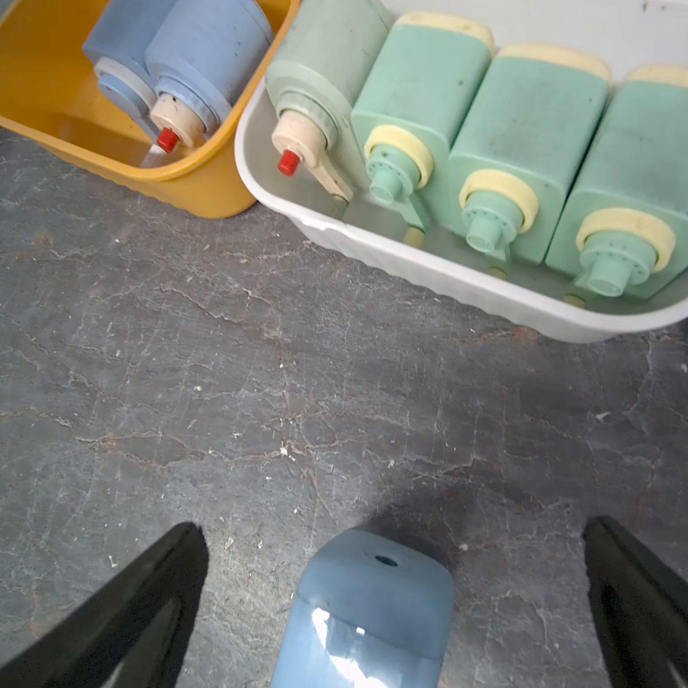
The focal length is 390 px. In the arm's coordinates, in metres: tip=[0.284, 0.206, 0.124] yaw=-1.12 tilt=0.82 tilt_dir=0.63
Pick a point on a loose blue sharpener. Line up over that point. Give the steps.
Loose blue sharpener: pixel (372, 607)
Going straight down, the gripper lands at: (432, 514)
Offset right in the image ≈ -0.014 m
Offset up in the image ≈ -0.020 m
Image right, in the arm's axes = (cos(yaw), sin(yaw)) = (cos(-1.12), sin(-1.12)) = (0.436, -0.900)
Image up, in the arm's axes = (-sin(yaw), cos(yaw)) = (0.900, 0.436)
Move = offset right * image right + offset up * image up = -0.014 * (0.436, -0.900) + (-0.020) * (0.900, 0.436) = (-0.024, 0.004) m
Goal = tip + move = (0.284, 0.206) + (-0.024, 0.004) = (0.260, 0.210) m
Length of the move = sqrt((-0.024)^2 + 0.004^2) = 0.024 m
Lined up already (within 0.02 m)? 0.024 >= 0.02, so no
